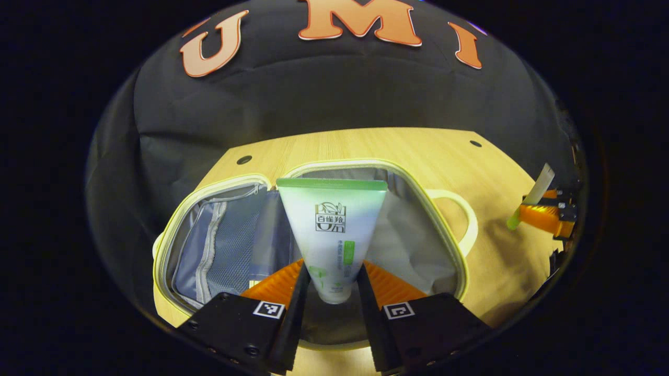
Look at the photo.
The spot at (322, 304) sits 146 mm from the camera.
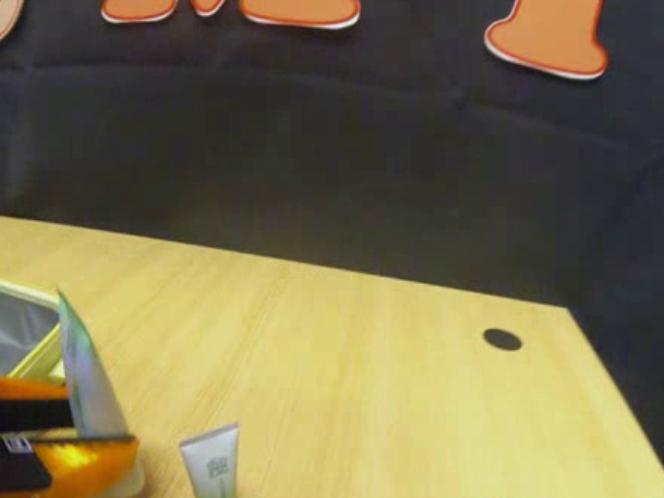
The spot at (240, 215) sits 690 mm from the camera.
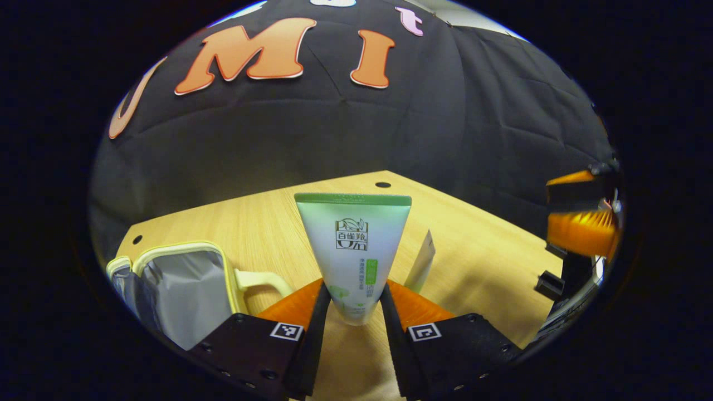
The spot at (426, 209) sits 434 mm from the camera.
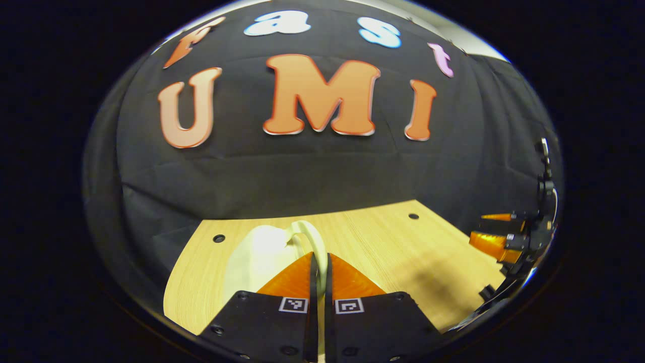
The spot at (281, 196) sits 629 mm from the camera.
